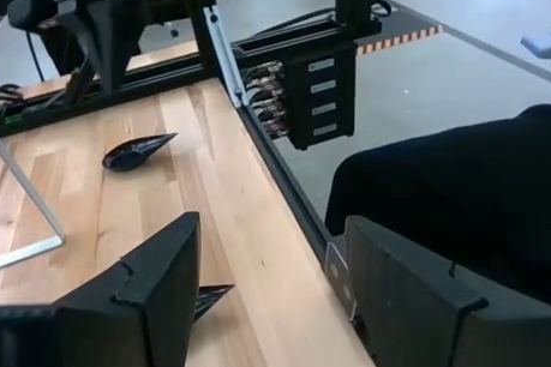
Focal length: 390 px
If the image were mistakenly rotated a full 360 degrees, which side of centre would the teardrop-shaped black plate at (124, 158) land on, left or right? Left
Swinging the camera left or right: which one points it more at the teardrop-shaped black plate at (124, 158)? Left
